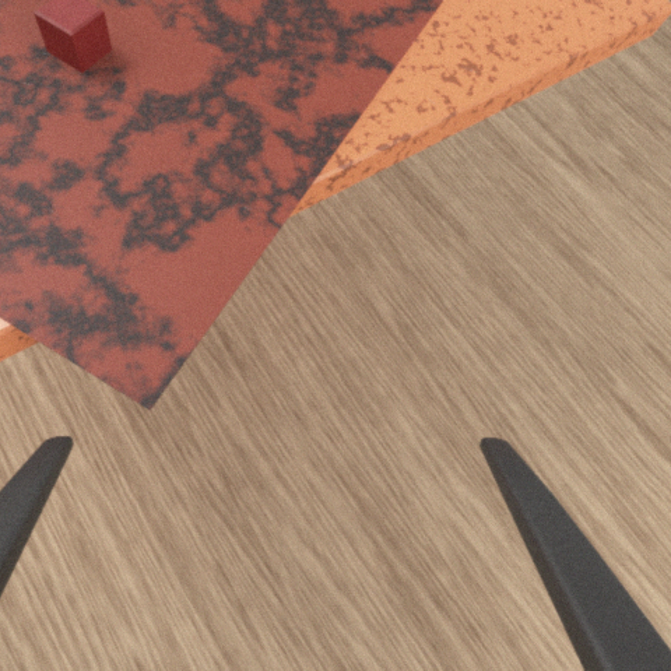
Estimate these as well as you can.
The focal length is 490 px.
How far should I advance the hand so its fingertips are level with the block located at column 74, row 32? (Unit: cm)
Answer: 24.4 cm.
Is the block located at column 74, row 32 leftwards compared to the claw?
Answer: Yes.
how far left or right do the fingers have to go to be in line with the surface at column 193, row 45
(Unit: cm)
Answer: Left by 5.7 cm.
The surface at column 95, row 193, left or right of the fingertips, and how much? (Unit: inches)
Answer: Left by 4.0 in.
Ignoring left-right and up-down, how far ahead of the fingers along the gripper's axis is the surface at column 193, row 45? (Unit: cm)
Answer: 29.2 cm.
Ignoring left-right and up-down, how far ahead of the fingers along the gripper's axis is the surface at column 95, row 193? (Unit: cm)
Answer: 18.7 cm.
